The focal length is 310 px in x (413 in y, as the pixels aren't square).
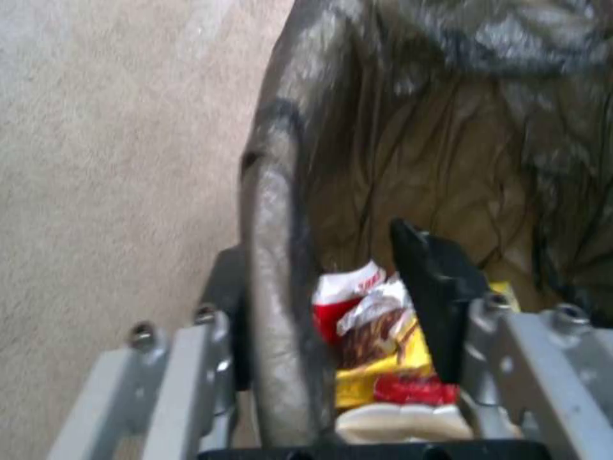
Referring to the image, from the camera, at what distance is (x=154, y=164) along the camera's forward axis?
1.083 ft

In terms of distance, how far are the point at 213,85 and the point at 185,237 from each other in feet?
0.504

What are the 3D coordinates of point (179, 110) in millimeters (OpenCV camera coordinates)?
(-146, -107, 357)

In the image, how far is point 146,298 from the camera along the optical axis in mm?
312

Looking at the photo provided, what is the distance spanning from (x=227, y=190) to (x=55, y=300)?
17.1 cm

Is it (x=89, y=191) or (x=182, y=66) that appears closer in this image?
(x=89, y=191)

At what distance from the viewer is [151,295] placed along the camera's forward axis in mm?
314

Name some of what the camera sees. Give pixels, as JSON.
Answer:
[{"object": "garbage", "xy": [376, 331]}]

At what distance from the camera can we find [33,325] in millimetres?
266

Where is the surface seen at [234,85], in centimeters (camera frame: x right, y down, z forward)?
(-8.9, -13.8, 38.5)

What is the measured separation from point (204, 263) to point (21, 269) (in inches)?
6.16

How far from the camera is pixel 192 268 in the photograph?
1.041 feet

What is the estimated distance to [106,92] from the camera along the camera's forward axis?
1.138ft

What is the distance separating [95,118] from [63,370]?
19.5cm

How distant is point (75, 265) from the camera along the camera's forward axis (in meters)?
0.284

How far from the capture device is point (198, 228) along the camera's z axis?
317 mm

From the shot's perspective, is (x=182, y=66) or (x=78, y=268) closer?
(x=78, y=268)
